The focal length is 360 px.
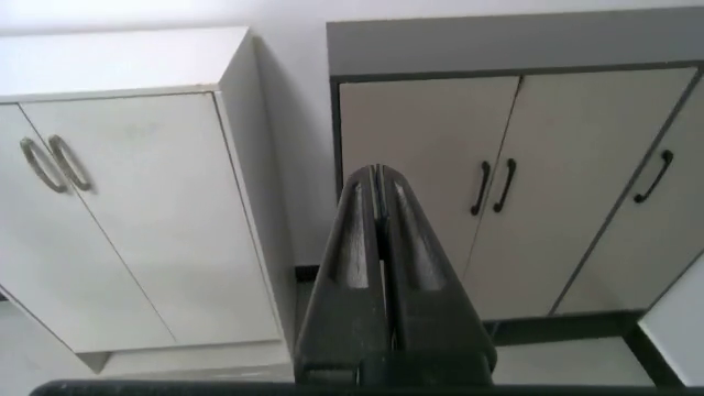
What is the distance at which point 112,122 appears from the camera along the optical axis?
21.88 inches

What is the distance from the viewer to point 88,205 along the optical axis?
0.68m

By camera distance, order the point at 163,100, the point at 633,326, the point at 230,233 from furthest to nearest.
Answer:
the point at 633,326 → the point at 230,233 → the point at 163,100

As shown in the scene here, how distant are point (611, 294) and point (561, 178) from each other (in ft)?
1.90

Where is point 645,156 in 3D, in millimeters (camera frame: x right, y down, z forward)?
(590, -79, 712)

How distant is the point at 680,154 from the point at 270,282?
3.007 ft

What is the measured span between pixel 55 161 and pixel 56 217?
0.520ft

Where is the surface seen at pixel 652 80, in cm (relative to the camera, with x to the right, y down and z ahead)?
(50.1, -19.1, 59.0)

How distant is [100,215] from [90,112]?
242 millimetres

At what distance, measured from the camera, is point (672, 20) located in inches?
29.06

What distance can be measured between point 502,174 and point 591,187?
215mm

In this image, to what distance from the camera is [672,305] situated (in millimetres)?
1029

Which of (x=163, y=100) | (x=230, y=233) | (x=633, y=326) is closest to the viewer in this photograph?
(x=163, y=100)

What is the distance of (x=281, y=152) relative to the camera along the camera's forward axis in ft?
3.29

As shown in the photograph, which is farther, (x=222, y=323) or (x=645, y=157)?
(x=222, y=323)

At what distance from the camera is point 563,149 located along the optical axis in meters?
0.68

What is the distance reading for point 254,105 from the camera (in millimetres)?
765

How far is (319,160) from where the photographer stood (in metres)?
1.03

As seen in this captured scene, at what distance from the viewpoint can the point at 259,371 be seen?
3.340ft

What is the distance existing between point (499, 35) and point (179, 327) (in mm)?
1070

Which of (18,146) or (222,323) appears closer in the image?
(18,146)

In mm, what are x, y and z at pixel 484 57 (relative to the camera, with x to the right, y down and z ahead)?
(220, -227, 586)

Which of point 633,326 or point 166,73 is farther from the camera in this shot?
point 633,326
